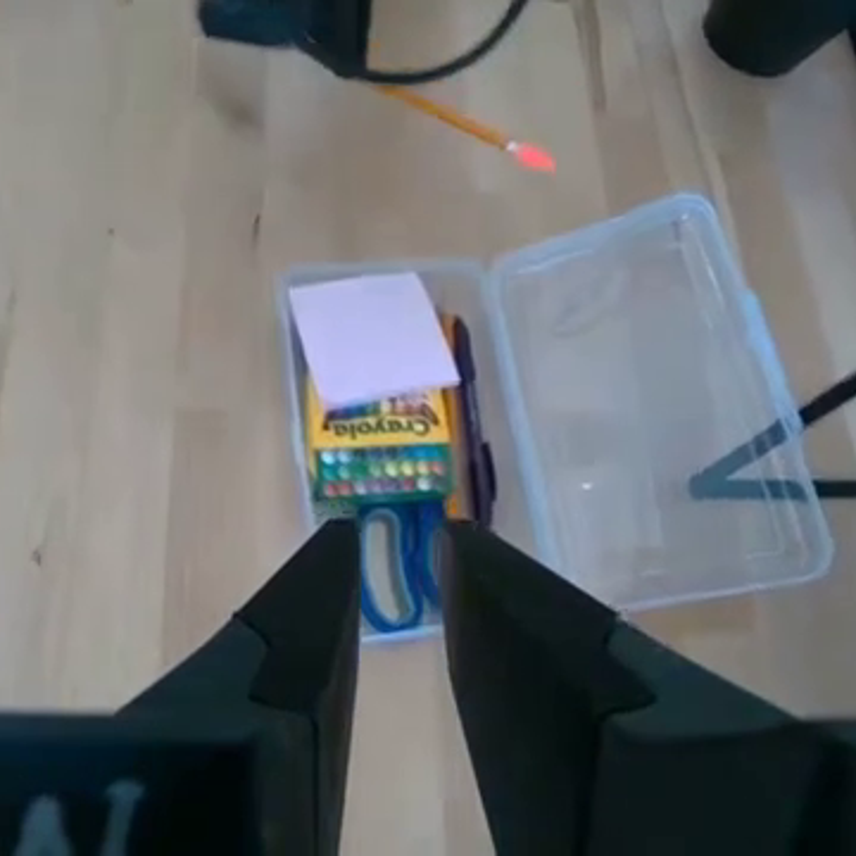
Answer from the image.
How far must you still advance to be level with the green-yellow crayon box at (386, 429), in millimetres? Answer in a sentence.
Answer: Moving straight along its axis, the tool tip reaches the level of the green-yellow crayon box at (386, 429) after 282 millimetres.
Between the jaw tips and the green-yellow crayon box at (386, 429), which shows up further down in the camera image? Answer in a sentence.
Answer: The jaw tips are further down in the camera image.
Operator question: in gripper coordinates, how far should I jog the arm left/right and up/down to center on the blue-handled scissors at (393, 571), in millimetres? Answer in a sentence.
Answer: It's 26 millimetres right and 169 millimetres down in the gripper's frame.
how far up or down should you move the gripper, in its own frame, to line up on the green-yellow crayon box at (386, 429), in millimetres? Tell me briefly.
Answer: Shift 90 millimetres down.
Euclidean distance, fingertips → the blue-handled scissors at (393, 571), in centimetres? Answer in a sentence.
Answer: The blue-handled scissors at (393, 571) lies roughly 31.9 centimetres from the fingertips.
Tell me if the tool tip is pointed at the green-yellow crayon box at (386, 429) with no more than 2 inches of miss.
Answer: no
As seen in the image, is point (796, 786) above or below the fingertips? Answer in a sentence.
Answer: Point (796, 786) appears below the fingertips in the image.
